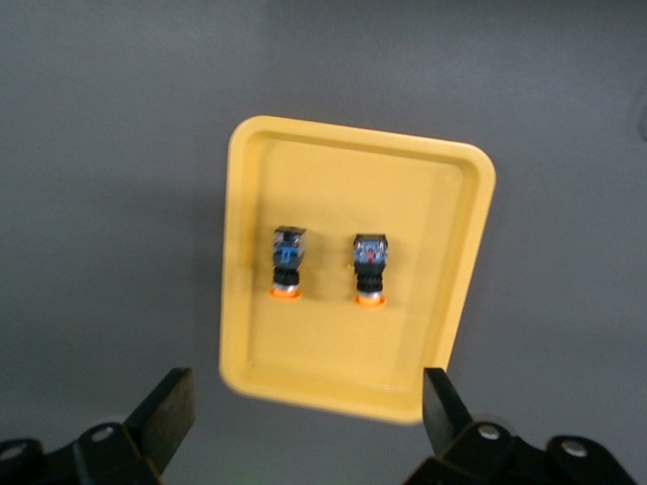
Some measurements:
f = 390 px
Along the optical axis, what's the offset from point (464, 136) to the tray at pixel (354, 354)? -> 90 millimetres
Check if point (256, 198) is closer to camera than point (314, 375). Return a boolean. -> true
Which has the larger depth value, point (391, 357) or point (394, 141)? -> point (391, 357)
Give me the depth of point (84, 370). -> 546 millimetres
What distance separates point (100, 203) from the camera? -> 467 millimetres
